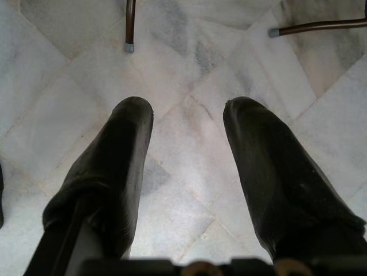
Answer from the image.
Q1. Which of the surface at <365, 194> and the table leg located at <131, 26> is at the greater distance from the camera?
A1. surface at <365, 194>

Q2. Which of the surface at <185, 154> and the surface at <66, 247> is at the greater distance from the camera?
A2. surface at <185, 154>

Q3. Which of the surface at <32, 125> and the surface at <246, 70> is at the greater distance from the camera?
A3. surface at <246, 70>

